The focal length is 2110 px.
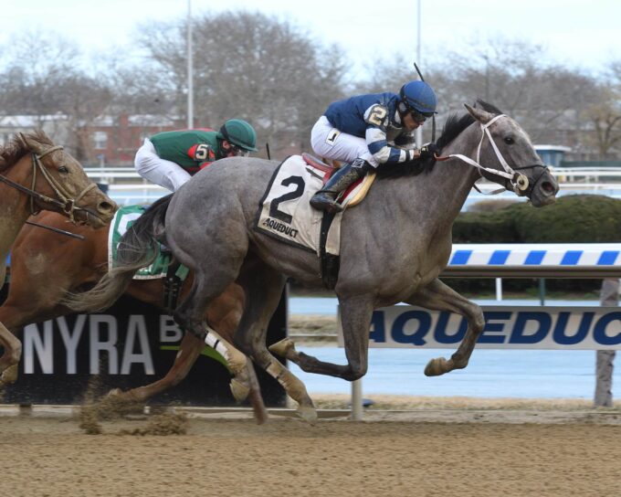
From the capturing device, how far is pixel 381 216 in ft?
38.6

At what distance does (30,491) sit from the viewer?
8.90m

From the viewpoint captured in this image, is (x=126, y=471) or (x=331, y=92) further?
(x=331, y=92)

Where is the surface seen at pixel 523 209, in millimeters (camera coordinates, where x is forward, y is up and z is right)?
(30141, 554, 3041)

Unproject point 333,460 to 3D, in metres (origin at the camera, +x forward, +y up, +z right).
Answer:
(10.14, -1.02, 0.11)

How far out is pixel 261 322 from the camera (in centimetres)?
1292

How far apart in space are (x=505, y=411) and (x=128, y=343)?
2.56m

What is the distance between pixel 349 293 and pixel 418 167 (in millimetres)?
880

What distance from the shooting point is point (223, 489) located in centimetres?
892

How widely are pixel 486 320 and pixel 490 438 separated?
6.99 feet

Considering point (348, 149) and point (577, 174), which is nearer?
point (348, 149)

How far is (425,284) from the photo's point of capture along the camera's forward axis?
39.0 ft

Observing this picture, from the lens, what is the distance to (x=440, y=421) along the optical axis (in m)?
13.2

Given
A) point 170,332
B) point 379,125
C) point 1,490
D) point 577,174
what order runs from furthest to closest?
point 577,174 → point 170,332 → point 379,125 → point 1,490

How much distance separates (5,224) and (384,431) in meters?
2.48

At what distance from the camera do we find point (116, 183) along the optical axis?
58969mm

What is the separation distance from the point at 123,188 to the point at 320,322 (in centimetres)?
1932

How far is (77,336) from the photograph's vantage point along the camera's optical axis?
14.2 m

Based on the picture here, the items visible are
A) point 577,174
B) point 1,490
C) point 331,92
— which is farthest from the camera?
point 331,92

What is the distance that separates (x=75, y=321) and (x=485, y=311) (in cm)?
278

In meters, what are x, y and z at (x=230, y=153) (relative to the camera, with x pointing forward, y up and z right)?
(13.98, 0.63, -0.53)

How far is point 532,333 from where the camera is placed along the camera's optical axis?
531 inches

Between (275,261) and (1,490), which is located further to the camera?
(275,261)
